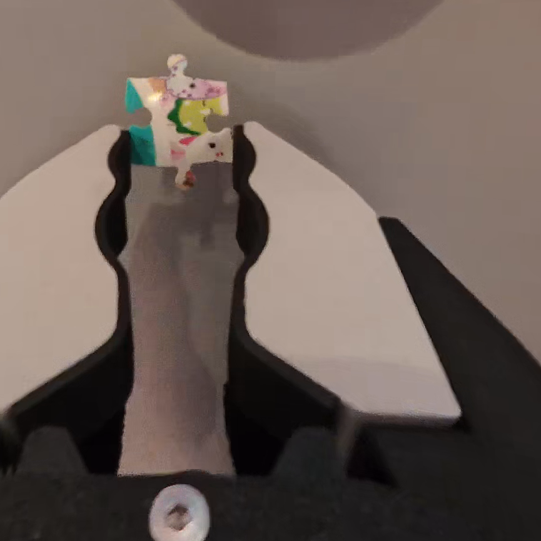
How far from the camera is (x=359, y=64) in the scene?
175 mm

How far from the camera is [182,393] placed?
0.195m

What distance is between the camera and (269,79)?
17.6cm

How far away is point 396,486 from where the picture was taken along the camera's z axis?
64 mm

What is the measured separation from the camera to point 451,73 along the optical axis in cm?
17.7

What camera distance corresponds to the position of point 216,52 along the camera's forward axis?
0.173 m

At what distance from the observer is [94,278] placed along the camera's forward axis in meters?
0.079
